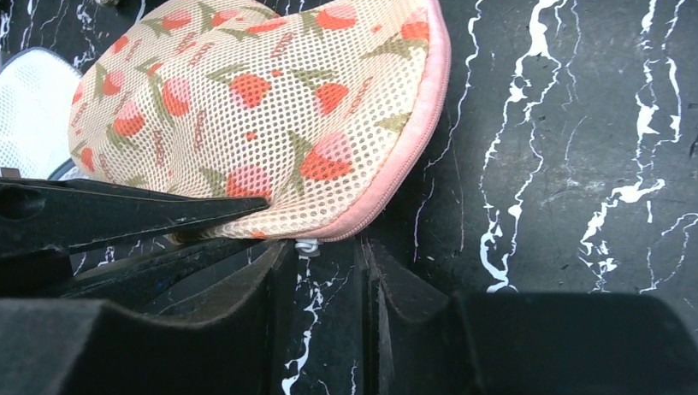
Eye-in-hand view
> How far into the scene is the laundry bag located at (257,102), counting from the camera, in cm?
18.1 centimeters
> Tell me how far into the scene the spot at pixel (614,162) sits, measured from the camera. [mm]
198 millimeters
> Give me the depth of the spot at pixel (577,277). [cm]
20.1 centimeters
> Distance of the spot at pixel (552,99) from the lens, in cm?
21.1 centimeters
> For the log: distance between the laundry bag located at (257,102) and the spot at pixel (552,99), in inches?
6.4 inches
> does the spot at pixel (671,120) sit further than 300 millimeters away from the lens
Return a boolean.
False
